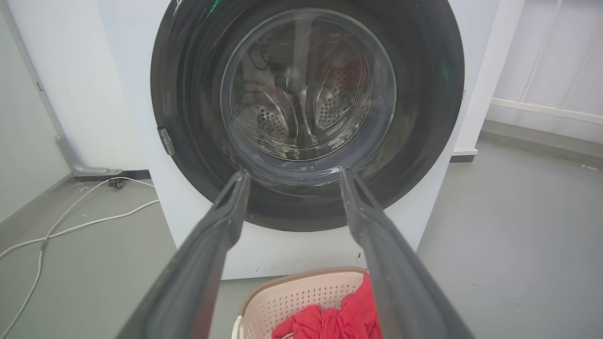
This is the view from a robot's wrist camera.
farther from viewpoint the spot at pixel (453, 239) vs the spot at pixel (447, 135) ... The spot at pixel (453, 239)
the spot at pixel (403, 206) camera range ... 0.533 meters
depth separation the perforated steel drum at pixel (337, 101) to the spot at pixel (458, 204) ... 0.476 meters
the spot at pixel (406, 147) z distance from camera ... 0.417 meters
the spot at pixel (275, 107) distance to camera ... 0.446 meters
